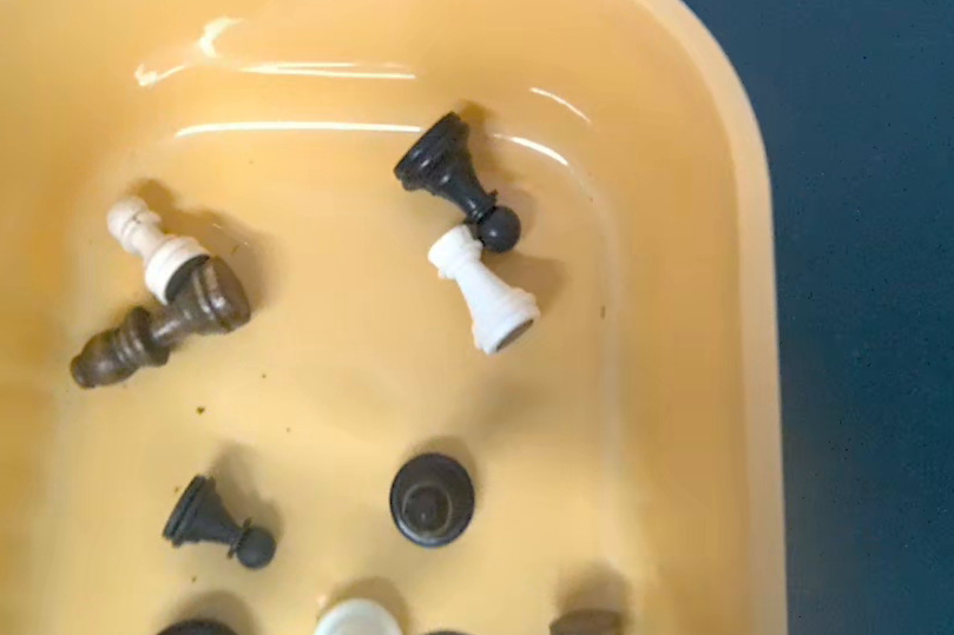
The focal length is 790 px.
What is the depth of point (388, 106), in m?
0.216
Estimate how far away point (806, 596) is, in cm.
19.1
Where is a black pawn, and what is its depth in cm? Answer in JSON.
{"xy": [436, 167], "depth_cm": 19.6}
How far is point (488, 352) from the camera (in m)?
0.202
